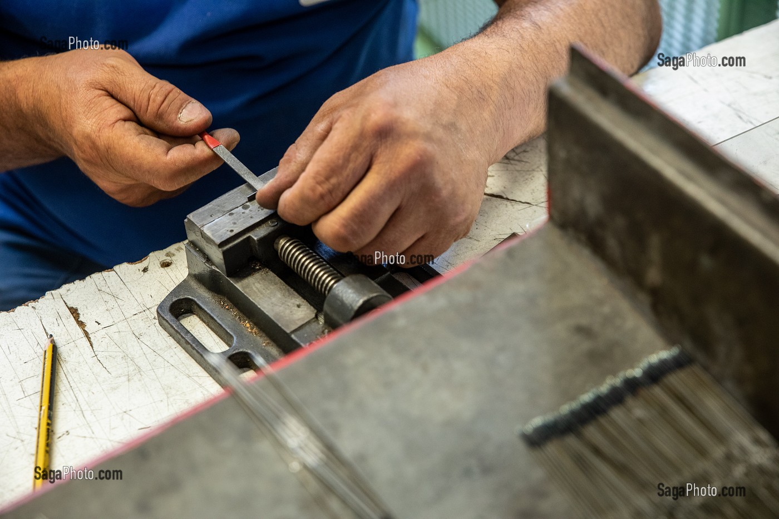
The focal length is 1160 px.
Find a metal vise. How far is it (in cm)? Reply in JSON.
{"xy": [269, 283], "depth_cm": 97.1}
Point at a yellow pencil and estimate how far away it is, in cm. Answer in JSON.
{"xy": [45, 413], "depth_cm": 92.4}
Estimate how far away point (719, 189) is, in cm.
71.5
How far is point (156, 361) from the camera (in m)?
0.974
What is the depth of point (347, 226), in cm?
95.0
